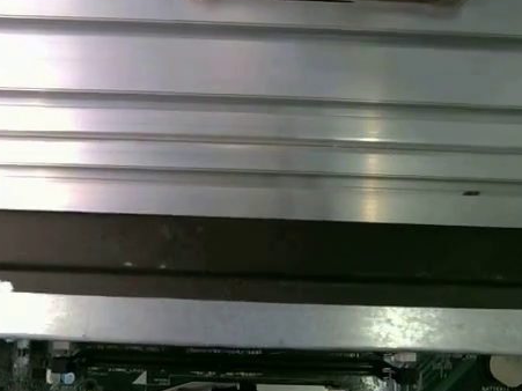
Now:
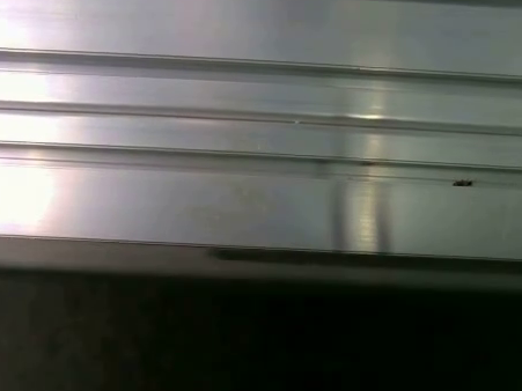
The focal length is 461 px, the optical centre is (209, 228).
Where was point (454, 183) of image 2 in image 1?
[448, 193]
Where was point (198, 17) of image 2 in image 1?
[243, 59]
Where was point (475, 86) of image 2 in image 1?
[464, 114]
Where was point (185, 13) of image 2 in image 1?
[232, 56]
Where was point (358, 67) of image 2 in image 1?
[371, 100]
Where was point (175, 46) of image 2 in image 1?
[224, 82]
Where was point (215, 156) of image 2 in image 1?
[255, 171]
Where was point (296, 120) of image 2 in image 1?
[321, 142]
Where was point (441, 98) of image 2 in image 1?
[437, 125]
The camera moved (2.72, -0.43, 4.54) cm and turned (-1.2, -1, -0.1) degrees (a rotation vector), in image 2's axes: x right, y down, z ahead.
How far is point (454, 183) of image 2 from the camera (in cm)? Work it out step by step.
In image 1: (448, 193)
Lens distortion: small
Without the rotation = (448, 193) rotated by (1.2, 1, 0.1) degrees = (459, 183)
Shift in x = 459 - 454 = 5 px, too small to triangulate
Estimated depth ≈ 20.8 cm
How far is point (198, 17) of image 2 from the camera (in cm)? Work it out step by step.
In image 1: (243, 59)
Lens distortion: small
Without the rotation = (243, 59) rotated by (1.2, 1, 0.1) degrees = (252, 48)
Shift in x = 252 - 198 = 54 px
Pixels from centre = 252 - 209 = 43 px
Depth = (focal length × move right - pixels from centre × move ahead) / shift = (461 × 2.72 - 43 × 4.54) / 54 = (1253.92 - 195.22) / 54 = 1058.7 / 54 = 19.6 cm
